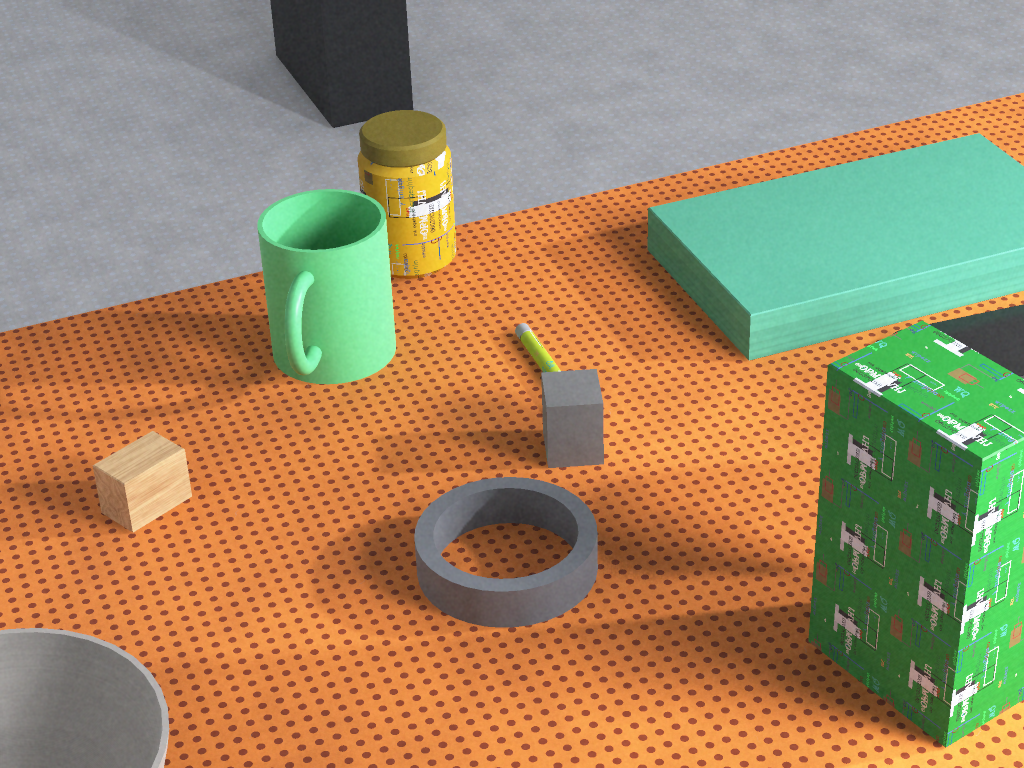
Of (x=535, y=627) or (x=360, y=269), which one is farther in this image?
(x=360, y=269)

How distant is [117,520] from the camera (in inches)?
42.34

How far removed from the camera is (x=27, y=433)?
1152 millimetres

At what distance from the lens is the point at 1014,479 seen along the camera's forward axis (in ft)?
2.764

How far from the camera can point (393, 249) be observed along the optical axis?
1.266 metres

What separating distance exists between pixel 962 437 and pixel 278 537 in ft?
1.304

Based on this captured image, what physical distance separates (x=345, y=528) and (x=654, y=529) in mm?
168

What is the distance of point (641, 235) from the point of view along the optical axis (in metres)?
1.321

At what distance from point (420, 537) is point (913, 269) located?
38.2 centimetres

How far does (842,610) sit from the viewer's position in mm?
944

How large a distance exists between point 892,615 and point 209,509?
389 millimetres

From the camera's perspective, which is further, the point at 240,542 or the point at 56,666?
the point at 240,542

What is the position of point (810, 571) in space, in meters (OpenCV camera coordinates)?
(0.157, 0.098, 1.024)

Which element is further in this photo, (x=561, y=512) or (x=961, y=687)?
(x=561, y=512)

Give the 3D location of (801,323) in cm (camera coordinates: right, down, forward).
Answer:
(17.6, -3.7, 119.0)

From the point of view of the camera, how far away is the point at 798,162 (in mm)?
1400

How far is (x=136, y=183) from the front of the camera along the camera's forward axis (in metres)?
2.788

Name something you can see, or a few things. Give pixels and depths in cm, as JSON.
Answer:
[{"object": "mug", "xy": [328, 287], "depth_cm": 114.6}]
